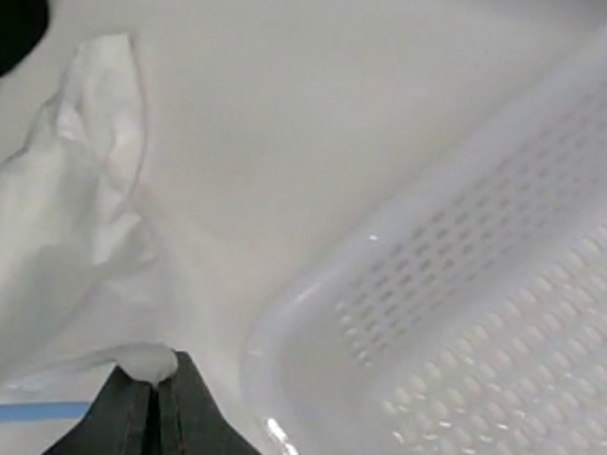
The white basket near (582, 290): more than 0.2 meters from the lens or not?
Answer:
yes
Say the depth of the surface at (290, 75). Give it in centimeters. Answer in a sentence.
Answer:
Measured from the camera, the surface at (290, 75) is 46.9 centimeters away.
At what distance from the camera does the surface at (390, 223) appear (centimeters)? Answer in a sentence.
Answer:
The surface at (390, 223) appears at a camera distance of 32.4 centimeters.
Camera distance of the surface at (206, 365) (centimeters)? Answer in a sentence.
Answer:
Measured from the camera, the surface at (206, 365) is 41.6 centimeters away.
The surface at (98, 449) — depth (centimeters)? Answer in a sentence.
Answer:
Along the camera's viewing axis, the surface at (98, 449) is 9.4 centimeters out.
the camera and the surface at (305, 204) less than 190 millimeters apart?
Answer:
no
